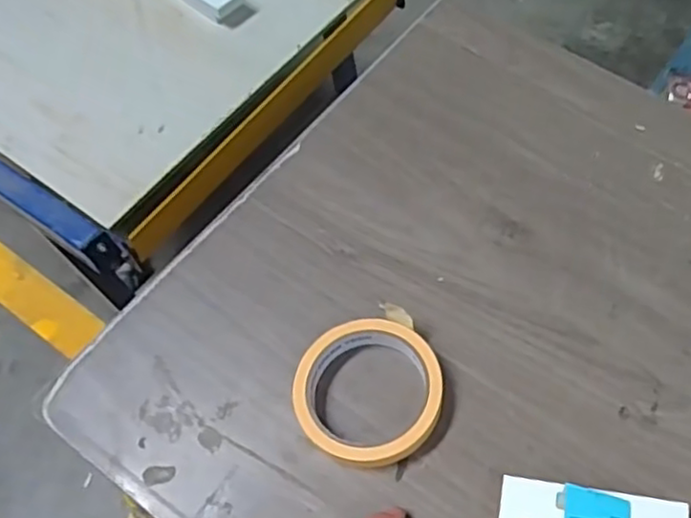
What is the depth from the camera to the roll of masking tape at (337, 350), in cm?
45.9
